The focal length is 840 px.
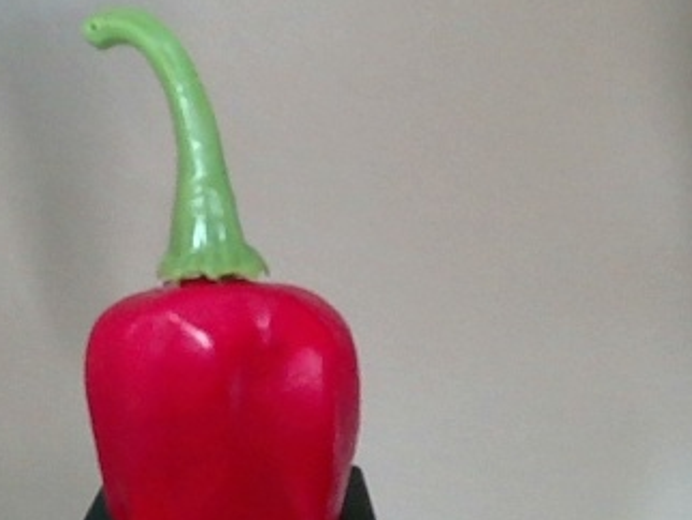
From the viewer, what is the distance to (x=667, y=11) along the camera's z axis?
0.365 m

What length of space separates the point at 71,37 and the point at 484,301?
0.200 metres

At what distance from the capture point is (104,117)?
0.312 metres

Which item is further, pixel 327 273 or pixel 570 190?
pixel 570 190

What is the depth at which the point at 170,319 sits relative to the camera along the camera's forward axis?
11.8 cm

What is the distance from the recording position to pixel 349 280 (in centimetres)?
34.6

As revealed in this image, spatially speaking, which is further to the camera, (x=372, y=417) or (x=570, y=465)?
(x=570, y=465)

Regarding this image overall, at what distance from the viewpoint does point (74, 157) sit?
31.2 cm

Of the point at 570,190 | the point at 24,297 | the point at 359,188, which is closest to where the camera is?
the point at 24,297

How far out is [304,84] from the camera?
13.00 inches

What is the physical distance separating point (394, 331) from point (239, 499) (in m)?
0.238

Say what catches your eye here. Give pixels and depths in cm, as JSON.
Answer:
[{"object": "chili pepper", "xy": [222, 501], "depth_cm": 11.9}]

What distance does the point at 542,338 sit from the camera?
1.222ft

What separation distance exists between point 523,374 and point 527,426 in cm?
2.4

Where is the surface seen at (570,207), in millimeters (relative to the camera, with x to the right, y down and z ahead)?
(96, -23, 367)

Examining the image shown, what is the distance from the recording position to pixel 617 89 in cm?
36.4

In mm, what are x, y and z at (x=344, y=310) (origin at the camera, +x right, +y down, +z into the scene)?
(-1, 21, 348)

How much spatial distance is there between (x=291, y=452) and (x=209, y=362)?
1.8 centimetres
